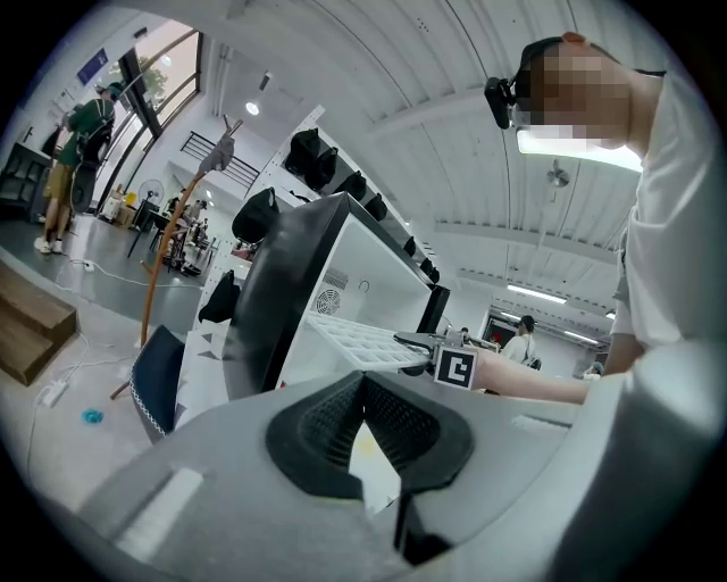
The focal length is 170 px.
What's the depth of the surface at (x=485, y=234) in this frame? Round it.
229 cm
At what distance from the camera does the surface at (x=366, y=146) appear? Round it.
168 cm
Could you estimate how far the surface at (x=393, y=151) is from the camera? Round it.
173 cm
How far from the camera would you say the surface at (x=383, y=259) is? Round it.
37 cm
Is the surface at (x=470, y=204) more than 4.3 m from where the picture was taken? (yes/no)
no
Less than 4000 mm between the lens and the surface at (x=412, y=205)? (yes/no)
yes
